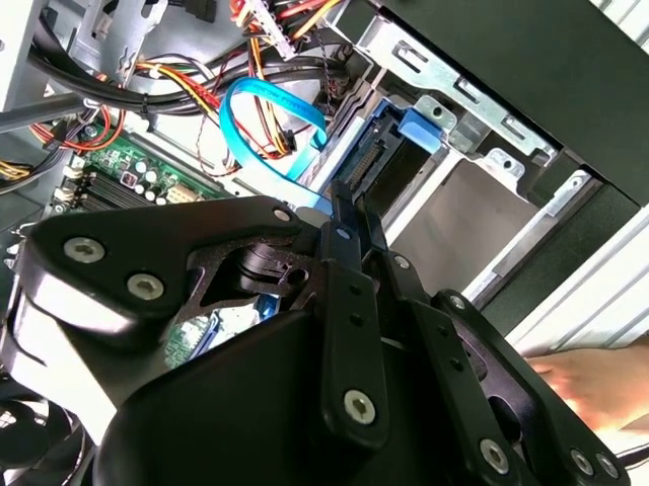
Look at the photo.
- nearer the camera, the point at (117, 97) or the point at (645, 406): the point at (117, 97)
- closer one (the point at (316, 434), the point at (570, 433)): the point at (316, 434)
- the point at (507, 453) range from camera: 6.9 cm
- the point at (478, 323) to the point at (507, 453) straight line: 4.9 cm
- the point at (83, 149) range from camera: 27.2 cm
